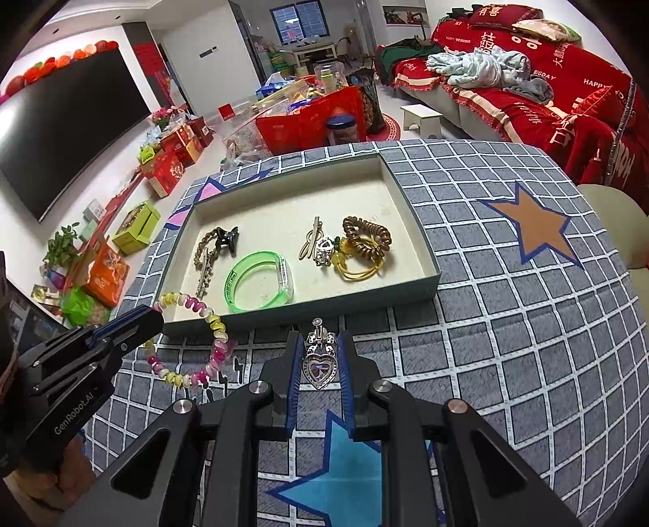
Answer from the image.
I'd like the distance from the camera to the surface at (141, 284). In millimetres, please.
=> Approximately 322 mm
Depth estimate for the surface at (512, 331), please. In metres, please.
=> Approximately 0.165 m
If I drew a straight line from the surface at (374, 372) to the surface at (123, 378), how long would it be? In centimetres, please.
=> Approximately 31.9 cm
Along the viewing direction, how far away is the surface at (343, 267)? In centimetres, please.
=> Approximately 24.0 cm
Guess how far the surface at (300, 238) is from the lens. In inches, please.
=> Approximately 11.2 in
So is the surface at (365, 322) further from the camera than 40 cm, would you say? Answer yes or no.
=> No
